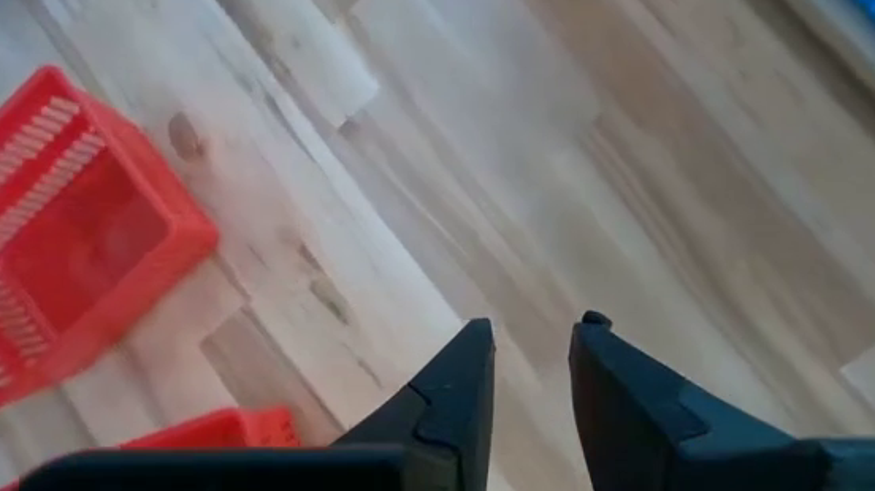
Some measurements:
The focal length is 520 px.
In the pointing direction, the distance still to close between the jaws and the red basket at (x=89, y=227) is 19.7 cm.
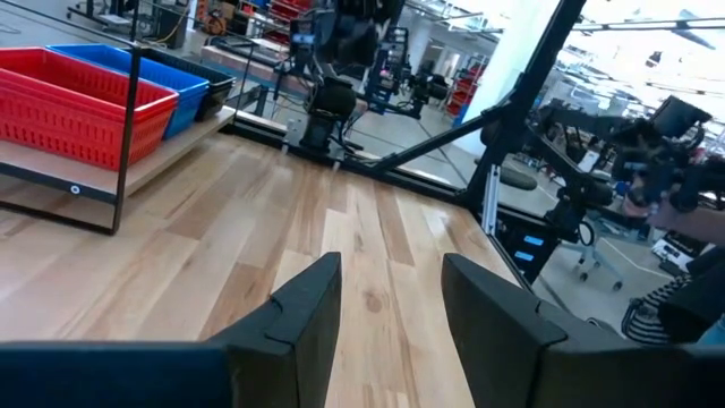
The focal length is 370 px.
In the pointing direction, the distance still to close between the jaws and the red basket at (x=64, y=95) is 23.7 cm.
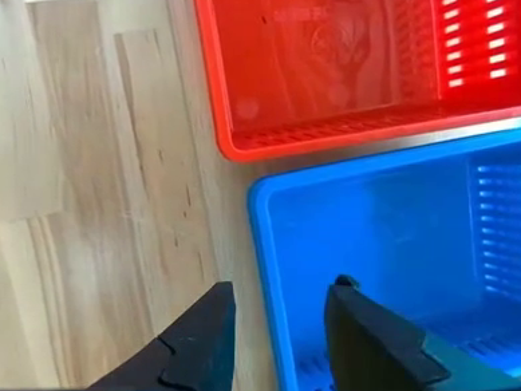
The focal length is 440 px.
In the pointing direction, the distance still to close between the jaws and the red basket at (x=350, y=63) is 20.8 cm.
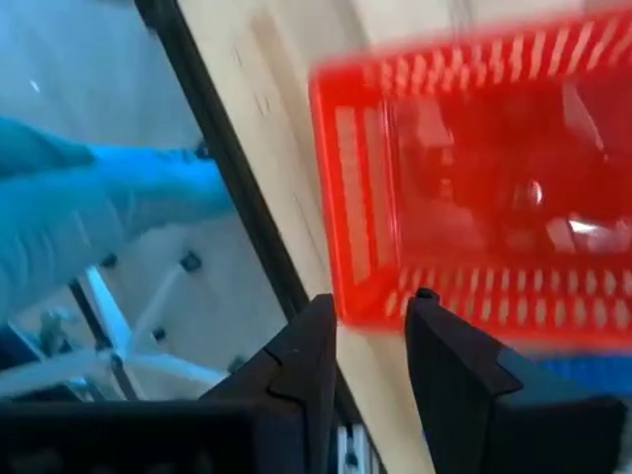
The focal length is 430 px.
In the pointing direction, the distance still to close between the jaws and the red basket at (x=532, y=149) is 10.2 cm.
